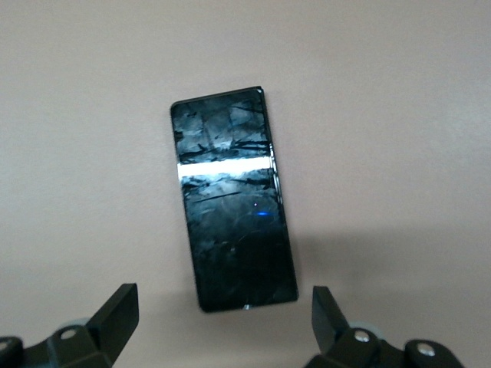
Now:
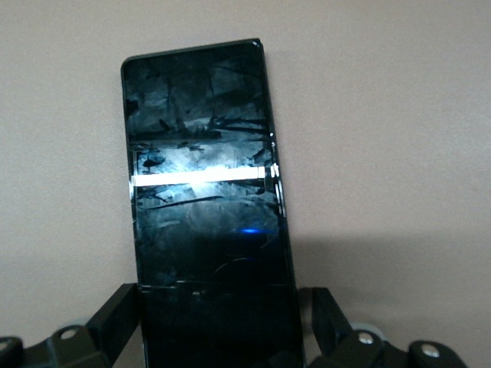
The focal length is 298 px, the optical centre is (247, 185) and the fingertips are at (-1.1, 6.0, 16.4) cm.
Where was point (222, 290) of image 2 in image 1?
[244, 250]
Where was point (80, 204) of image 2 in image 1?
[146, 200]
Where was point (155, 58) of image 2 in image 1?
[192, 102]
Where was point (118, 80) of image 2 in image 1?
[167, 116]
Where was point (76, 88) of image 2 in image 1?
[138, 123]
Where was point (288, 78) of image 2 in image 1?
[282, 109]
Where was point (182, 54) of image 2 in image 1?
[210, 99]
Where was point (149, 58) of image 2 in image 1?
[189, 103]
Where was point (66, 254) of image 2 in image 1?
[139, 233]
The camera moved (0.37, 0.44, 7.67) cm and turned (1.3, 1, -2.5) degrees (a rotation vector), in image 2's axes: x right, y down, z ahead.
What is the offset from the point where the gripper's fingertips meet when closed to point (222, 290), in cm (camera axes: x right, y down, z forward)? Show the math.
Same point in image 1: (244, 250)
Lens distortion: small
Without the rotation = (244, 250) rotated by (-1.3, -1, 2.5) degrees = (236, 257)
Parallax in y = 257 - 290 = -33 px
Pixels from centre = 257 - 185 = 72 px
Depth = (focal length * move down - pixels from centre * move ahead) / parallax = (298 * 0.44 - 72 * 7.67) / (-33) = (131.12 - 552.24) / (-33) = -421.12 / (-33) = 12.8 cm
Right of the camera = (x - centre x) * depth / focal length = (222 - 247) * 12.8 / 298 = -1.1 cm
Down from the camera = (y - centre y) * depth / focal length = (290 - 185) * 12.8 / 298 = 4.5 cm
From the fingertips = (right, down, depth) - fingertips = (-1.1, 4.5, 12.8) - (-1.1, 6.0, 16.4) = (0.0, -1.5, -3.6) cm
If I closed now, would that point be between the fingertips? no
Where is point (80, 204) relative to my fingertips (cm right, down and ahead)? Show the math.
Same point in image 1: (146, 200)
Lens distortion: small
Without the rotation = (146, 200) rotated by (-1.3, -1, 2.5) degrees = (139, 202)
Parallax in x = 139 - 80 = 59 px
Pixels from centre = 139 - 247 = -108 px
Depth = (focal length * move right - pixels from centre * move ahead) / parallax = (298 * 0.37 - (-108) * 7.67) / 59 = (110.26 - (-828.36)) / 59 = 938.62 / 59 = 15.9 cm
Right of the camera = (x - centre x) * depth / focal length = (80 - 247) * 15.9 / 298 = -8.9 cm
Down from the camera = (y - centre y) * depth / focal length = (204 - 185) * 15.9 / 298 = 1.0 cm
From the fingertips = (right, down, depth) - fingertips = (-8.9, 1.0, 15.9) - (-1.1, 6.0, 16.4) = (-7.8, -5.0, -0.5) cm
If I closed now, would that point be between the fingertips? no
